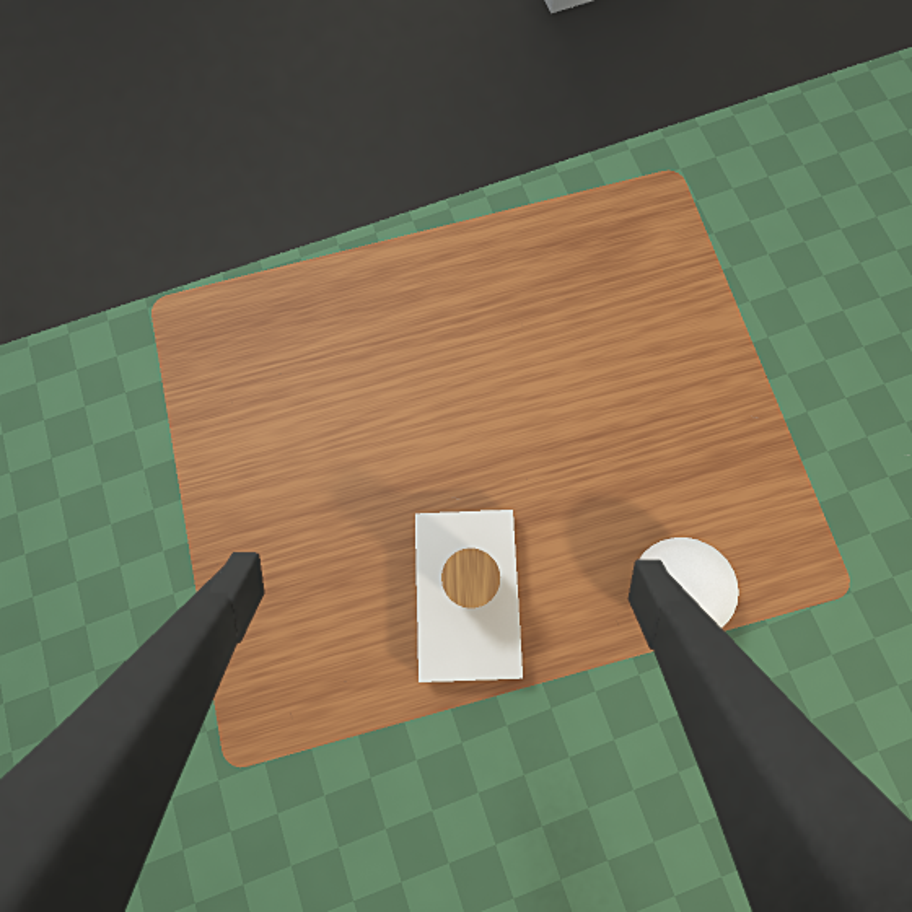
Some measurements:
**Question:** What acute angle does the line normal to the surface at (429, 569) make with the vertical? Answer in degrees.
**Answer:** 0

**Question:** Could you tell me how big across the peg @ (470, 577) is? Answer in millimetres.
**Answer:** 28

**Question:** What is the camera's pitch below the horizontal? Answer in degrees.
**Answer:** 77

